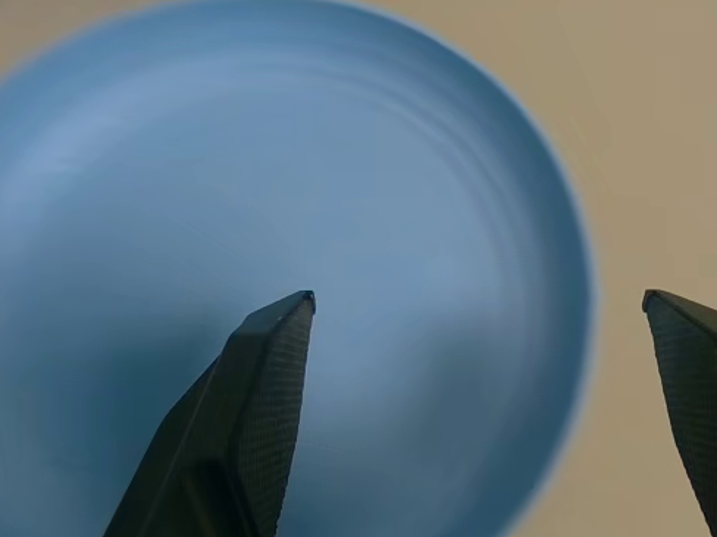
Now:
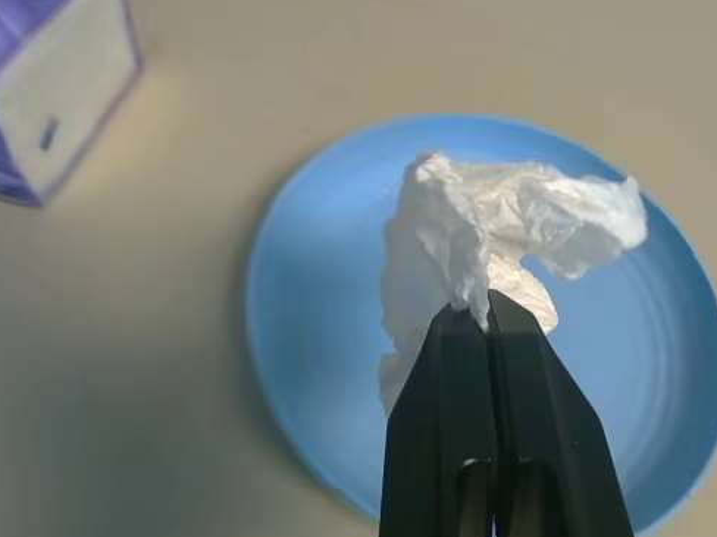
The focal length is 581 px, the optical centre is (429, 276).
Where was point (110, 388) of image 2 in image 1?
out of view
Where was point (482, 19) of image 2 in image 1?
out of view
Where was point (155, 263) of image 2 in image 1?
out of view
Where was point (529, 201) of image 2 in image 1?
out of view
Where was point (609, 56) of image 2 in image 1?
out of view
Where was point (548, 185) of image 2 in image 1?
out of view
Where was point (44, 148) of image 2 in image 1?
out of view
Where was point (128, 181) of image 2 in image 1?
out of view
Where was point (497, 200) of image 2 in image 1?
out of view
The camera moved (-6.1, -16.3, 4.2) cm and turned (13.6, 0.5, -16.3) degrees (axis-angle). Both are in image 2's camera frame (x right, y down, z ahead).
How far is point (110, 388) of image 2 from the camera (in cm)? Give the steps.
In image 1: out of view, so can't triangulate
Estimated depth ≈ 20.7 cm
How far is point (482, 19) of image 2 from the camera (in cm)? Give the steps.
In image 1: out of view, so can't triangulate
Estimated depth ≈ 36.4 cm
